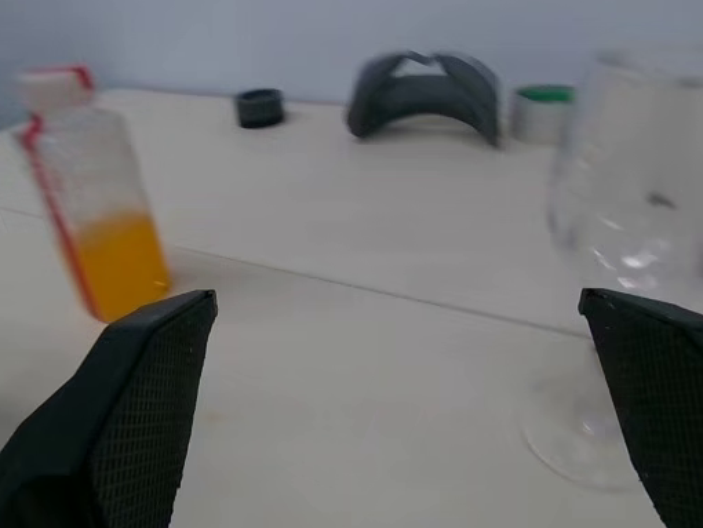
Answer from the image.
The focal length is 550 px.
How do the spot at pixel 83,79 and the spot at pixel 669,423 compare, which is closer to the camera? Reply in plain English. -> The nearer one is the spot at pixel 669,423.
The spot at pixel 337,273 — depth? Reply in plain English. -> Looks like 39.4 cm.
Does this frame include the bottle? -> Yes.
